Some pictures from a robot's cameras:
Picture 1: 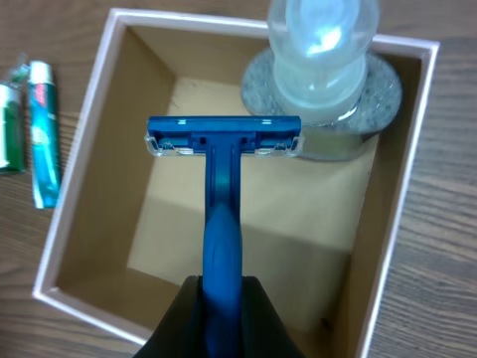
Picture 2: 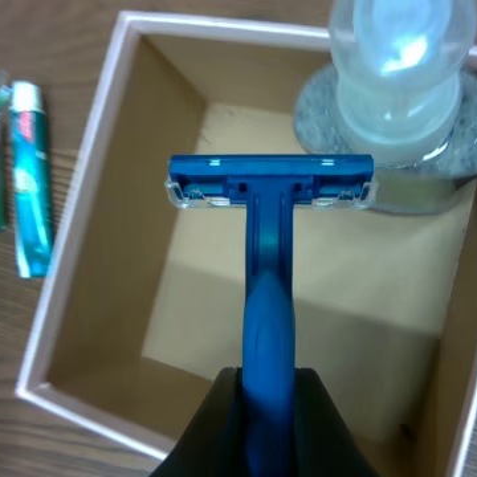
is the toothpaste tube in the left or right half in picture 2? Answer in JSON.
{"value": "left"}
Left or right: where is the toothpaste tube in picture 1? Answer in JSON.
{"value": "left"}
